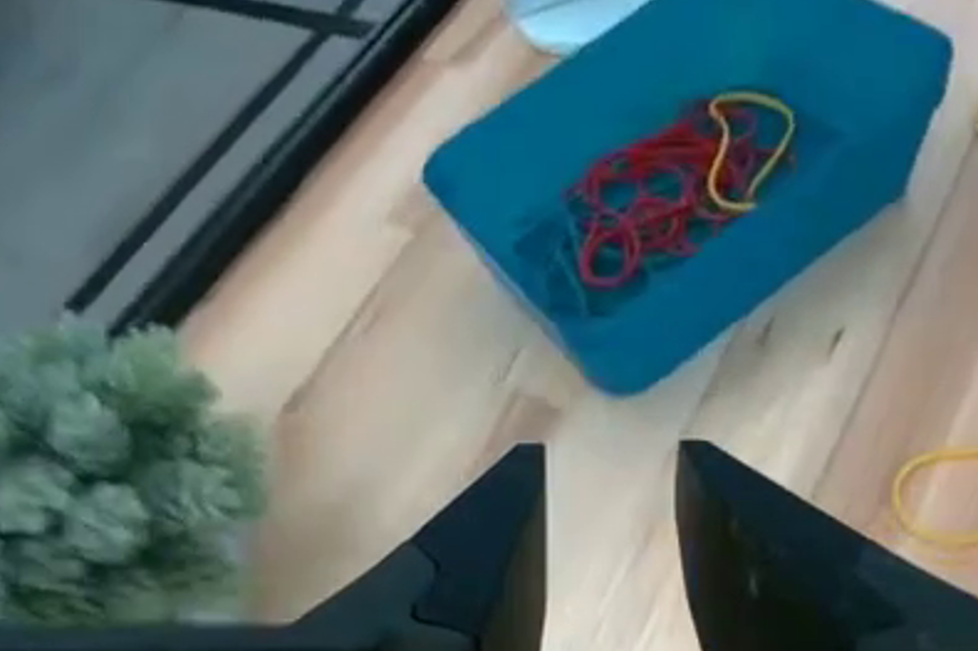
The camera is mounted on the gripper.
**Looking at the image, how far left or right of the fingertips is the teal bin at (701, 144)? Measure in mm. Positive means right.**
63

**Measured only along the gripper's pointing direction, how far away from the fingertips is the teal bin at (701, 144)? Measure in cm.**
29.2

